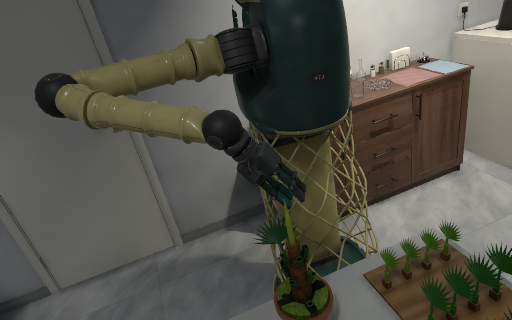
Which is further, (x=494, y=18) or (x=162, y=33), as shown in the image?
(x=494, y=18)

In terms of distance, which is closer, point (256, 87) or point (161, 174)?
point (256, 87)

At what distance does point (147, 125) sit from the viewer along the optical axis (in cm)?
77.3

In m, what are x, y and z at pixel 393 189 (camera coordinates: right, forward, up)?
(0.960, 2.462, -0.206)

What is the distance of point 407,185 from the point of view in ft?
8.183

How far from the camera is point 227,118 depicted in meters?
0.723

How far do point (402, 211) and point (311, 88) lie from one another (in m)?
1.607

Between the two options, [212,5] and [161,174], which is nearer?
[212,5]

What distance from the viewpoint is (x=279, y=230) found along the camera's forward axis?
0.990 meters

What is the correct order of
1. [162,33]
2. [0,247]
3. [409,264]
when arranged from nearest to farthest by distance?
[409,264] < [162,33] < [0,247]

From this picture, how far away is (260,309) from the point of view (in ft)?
3.364

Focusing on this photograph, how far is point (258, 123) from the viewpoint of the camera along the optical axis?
132.8cm

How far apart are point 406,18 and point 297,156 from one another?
5.209ft

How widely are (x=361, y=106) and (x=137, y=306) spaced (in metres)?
1.785

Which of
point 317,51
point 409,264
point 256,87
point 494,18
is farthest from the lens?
point 494,18

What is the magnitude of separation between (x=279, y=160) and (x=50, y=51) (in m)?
1.608

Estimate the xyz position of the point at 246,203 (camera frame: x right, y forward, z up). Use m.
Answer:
(-0.070, 2.589, -0.319)

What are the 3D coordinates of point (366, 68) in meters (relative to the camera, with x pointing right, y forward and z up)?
(0.779, 2.487, 0.645)

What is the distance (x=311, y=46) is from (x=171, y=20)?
1.173 metres

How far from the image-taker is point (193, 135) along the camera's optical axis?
74.6cm

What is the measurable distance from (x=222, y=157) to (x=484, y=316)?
175.0cm

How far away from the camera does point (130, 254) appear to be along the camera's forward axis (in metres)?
2.431

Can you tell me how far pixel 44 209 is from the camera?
211.5 cm
